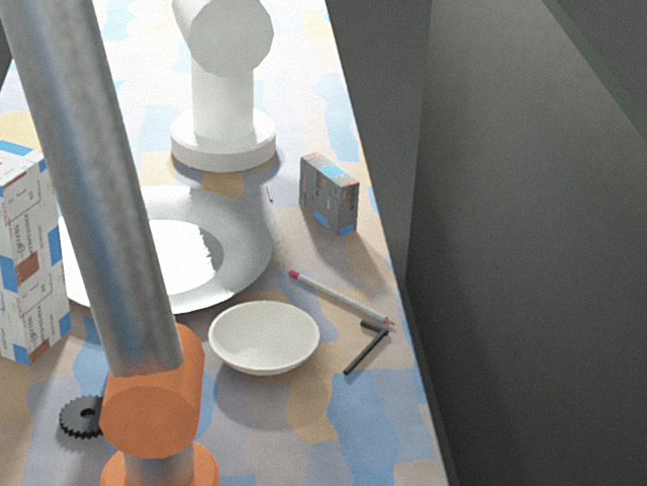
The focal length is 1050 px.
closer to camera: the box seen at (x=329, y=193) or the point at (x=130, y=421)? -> the point at (x=130, y=421)
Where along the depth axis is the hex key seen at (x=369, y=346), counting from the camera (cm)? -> 109.3 centimetres
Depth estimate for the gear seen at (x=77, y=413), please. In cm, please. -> 99.1 centimetres
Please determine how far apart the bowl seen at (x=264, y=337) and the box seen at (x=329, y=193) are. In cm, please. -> 23.7 centimetres
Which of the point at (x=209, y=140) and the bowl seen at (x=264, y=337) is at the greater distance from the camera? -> the point at (x=209, y=140)
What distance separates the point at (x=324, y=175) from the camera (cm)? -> 126.5 centimetres
